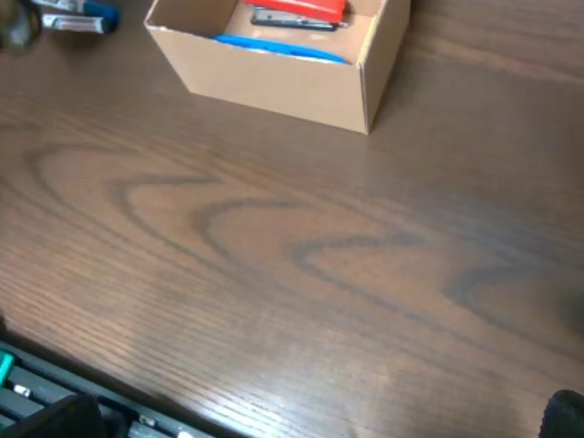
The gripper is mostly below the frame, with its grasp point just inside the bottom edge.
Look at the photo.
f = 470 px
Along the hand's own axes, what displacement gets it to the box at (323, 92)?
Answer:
right: 0.003 m; up: 0.034 m; forward: 0.339 m
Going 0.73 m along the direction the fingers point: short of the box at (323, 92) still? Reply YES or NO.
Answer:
NO
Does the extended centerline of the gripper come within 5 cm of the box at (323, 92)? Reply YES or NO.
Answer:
YES
